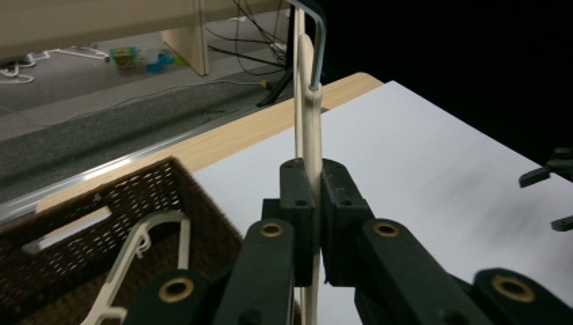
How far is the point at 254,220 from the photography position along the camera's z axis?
0.440 meters

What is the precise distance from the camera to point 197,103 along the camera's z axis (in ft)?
5.548

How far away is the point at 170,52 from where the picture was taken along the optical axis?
204.5 centimetres

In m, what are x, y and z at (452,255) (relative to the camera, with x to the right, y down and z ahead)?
(0.247, 0.138, 0.436)

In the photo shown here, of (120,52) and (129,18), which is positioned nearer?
(129,18)

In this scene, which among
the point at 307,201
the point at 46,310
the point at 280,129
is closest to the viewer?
the point at 307,201

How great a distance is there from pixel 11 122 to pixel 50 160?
36.6 centimetres

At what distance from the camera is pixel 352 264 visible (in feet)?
0.266

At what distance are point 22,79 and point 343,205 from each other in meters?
2.236

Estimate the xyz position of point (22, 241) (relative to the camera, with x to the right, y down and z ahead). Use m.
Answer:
(-0.253, 0.075, 0.279)

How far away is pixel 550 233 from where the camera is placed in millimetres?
487

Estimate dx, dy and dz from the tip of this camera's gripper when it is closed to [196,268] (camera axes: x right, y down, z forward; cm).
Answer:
(-12.3, 12.6, 25.6)

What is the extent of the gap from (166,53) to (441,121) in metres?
1.899

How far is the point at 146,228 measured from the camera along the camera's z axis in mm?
363

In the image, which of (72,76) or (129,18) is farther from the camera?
(72,76)

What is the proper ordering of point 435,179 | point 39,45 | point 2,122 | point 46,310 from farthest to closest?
point 2,122, point 39,45, point 435,179, point 46,310

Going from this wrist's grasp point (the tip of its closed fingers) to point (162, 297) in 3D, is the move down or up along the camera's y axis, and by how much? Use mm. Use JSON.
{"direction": "down", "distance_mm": 18}

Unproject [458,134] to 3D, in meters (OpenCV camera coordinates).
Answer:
(0.382, -0.062, 0.647)

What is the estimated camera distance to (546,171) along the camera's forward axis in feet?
1.372

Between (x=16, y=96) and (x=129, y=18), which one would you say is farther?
(x=16, y=96)

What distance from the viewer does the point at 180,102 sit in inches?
66.37

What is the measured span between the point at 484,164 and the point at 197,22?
5.312ft

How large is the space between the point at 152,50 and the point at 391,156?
1.984 meters

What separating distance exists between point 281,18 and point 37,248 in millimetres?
2175

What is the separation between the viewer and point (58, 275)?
33.6cm

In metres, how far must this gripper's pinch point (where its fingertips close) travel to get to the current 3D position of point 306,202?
0.032

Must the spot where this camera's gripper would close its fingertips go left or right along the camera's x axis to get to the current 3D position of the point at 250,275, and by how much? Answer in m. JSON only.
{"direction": "left", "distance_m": 0.017}
